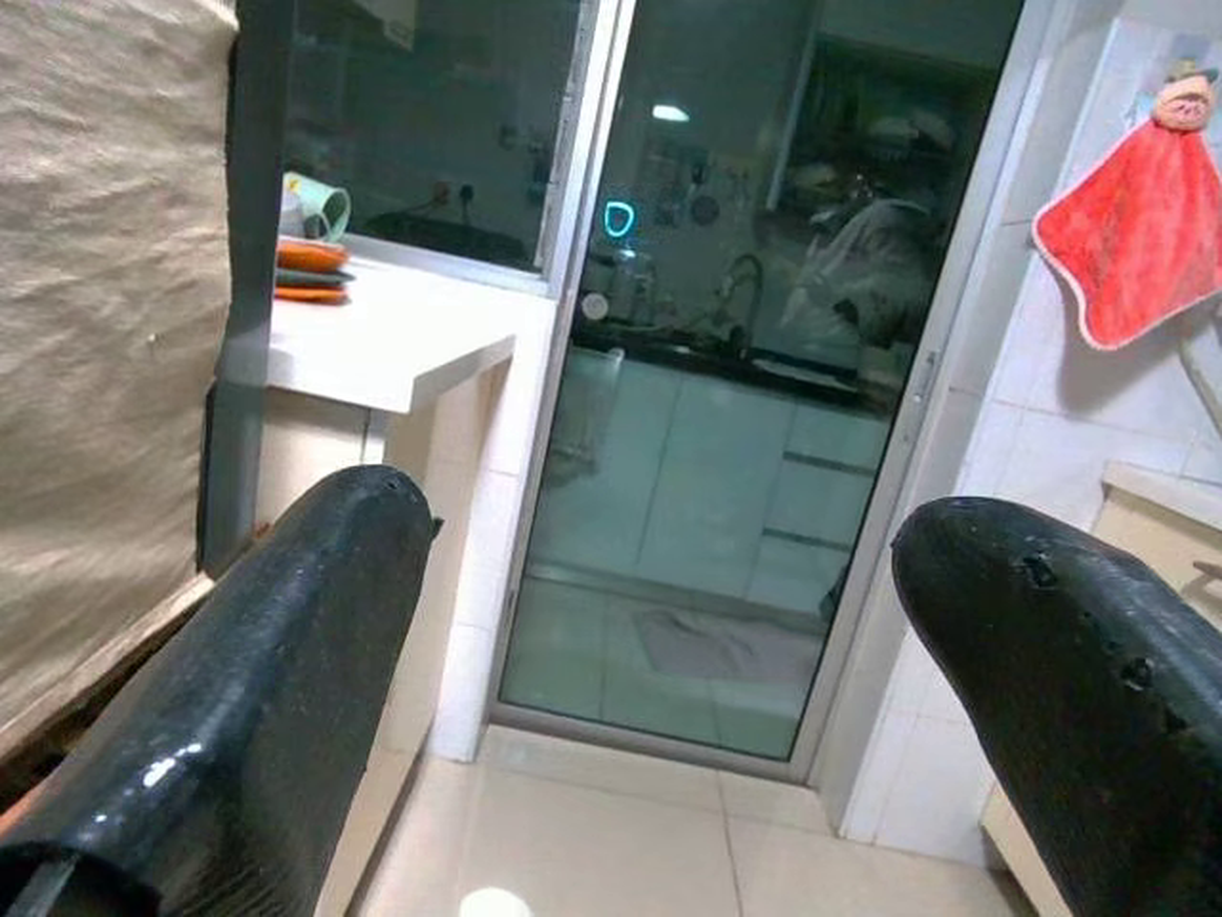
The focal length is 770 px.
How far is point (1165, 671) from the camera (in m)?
0.06
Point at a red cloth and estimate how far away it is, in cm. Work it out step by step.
Pixel: (1138, 222)
Edges: (1115, 145), (1204, 301)
Span in the image = √((1204 − 1115)² + (301 − 145)²) = 180 px
Real span ≈ 21.2 cm
Distance = focal length × real span ÷ span in the image = 770 × 21.2 ÷ 180 = 90.7 cm
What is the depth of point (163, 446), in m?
0.40
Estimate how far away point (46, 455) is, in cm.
32.7
